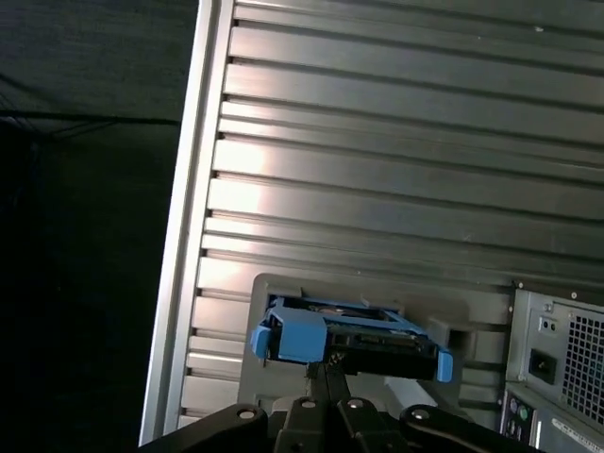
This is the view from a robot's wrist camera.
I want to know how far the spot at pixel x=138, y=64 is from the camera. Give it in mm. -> I'd estimate 1133 mm.
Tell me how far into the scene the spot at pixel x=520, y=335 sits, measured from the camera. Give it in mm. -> About 359 mm.
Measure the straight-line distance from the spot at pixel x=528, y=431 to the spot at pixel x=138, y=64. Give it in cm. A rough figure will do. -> My estimate is 127 cm.
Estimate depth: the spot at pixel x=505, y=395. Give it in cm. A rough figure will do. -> Roughly 36 cm.
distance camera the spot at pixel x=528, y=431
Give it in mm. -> The depth is 320 mm.
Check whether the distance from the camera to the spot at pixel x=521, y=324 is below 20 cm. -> no
